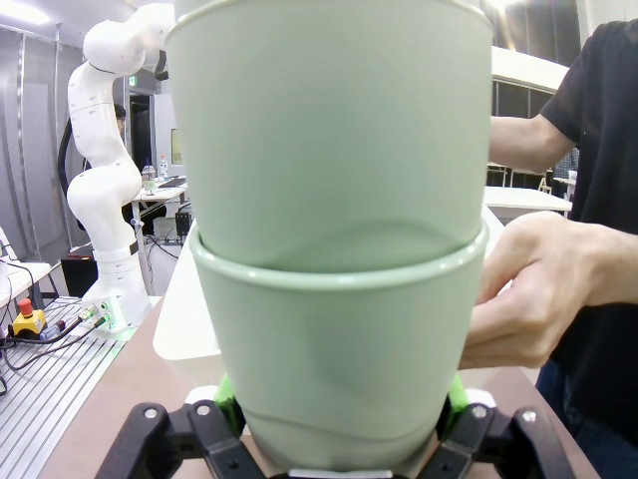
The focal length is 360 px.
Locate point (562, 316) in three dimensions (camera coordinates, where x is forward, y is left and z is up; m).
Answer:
(0.162, -0.133, -0.035)

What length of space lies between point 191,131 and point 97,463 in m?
0.402

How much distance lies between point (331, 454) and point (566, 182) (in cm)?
489.3

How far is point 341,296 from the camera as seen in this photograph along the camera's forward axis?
0.064 metres

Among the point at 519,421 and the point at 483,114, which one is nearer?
the point at 483,114

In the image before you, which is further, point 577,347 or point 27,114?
point 27,114

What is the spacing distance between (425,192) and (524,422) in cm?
7.6

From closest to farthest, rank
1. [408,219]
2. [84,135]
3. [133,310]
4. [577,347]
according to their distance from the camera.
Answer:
[408,219], [577,347], [84,135], [133,310]

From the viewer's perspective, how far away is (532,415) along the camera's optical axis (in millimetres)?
86

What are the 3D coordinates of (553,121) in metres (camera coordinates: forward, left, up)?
(0.473, -0.386, 0.217)

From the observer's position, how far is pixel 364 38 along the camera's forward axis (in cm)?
4.9

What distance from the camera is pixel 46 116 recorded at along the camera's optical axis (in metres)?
3.080

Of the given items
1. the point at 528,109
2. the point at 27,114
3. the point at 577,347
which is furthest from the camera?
the point at 528,109

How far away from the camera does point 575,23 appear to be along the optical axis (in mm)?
4103

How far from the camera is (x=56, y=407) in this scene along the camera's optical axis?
1.681 feet

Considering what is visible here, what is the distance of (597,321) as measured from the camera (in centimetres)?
38.9

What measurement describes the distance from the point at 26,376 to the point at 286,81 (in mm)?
886

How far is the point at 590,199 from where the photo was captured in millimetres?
405

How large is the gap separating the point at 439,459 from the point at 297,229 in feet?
0.225

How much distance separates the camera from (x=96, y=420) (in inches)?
13.76

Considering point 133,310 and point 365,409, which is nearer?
point 365,409

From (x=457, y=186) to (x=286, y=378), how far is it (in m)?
0.055

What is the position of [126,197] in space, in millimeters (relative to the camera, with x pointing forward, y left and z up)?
(755, 456, 132)
